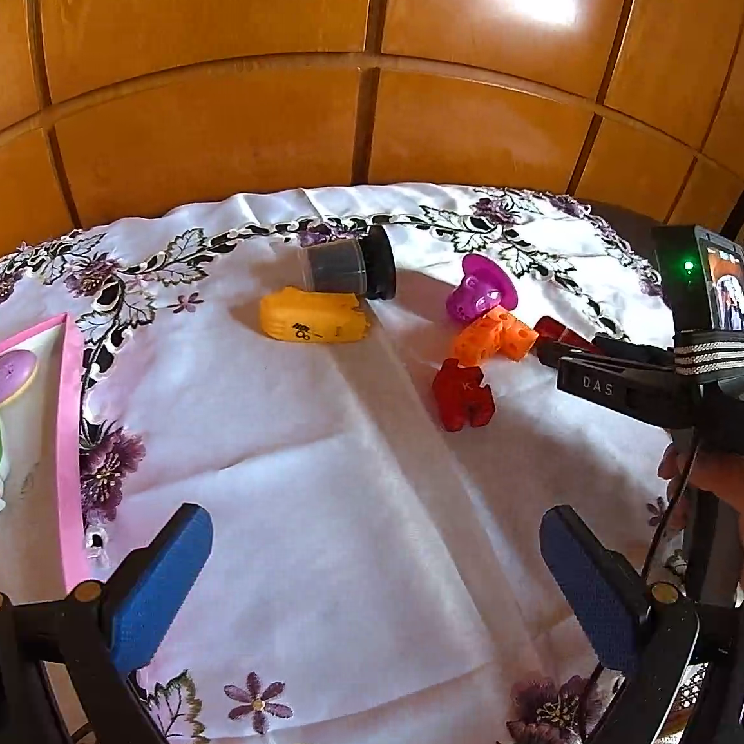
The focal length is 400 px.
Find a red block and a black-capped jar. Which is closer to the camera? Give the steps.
Red block: at (462, 395), depth ≈ 23.5 cm
Black-capped jar: at (350, 267), depth ≈ 26.5 cm
Compare the depths: 23.5 < 26.5
Closer to the camera: red block
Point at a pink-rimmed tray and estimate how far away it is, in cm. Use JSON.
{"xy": [73, 431], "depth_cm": 18.2}
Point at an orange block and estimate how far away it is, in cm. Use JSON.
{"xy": [491, 337], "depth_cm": 26.6}
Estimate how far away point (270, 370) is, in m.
0.245
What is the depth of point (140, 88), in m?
0.277
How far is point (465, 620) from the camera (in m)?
0.163
